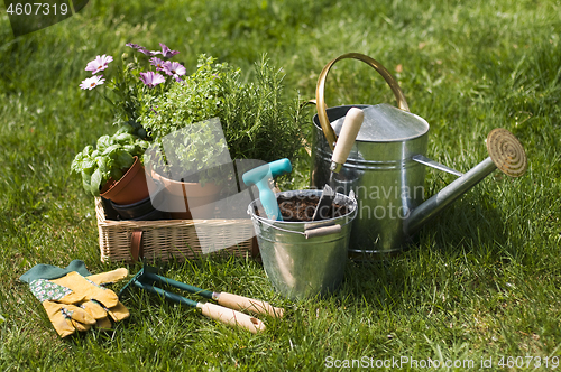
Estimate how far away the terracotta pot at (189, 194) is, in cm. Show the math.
Opposite edges: (151, 175), (219, 190)
True span: about 30.0 cm
Apparent span = sqrt((219 - 151)^2 + (190 - 175)^2) = 70 px
Focal length: about 490 px
Depth = focal length * true span / apparent span = 490 * 30.0 / 70 = 210.0 cm
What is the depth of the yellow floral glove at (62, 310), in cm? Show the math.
Opposite edges: (34, 280), (74, 331)
True span: about 23.2 cm
Apparent span = sqrt((74 - 34)^2 + (331 - 280)^2) = 65 px
Depth = focal length * true span / apparent span = 490 * 23.2 / 65 = 174.9 cm
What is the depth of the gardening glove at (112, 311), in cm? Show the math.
Opposite edges: (104, 272), (104, 330)
True span: about 21.1 cm
Apparent span = 330 - 272 = 58 px
Depth = focal length * true span / apparent span = 490 * 21.1 / 58 = 178.3 cm
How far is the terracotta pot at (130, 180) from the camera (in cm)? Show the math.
Opposite edges: (138, 157), (102, 197)
True span: about 21.9 cm
Apparent span = sqrt((138 - 102)^2 + (197 - 157)^2) = 54 px
Depth = focal length * true span / apparent span = 490 * 21.9 / 54 = 198.7 cm
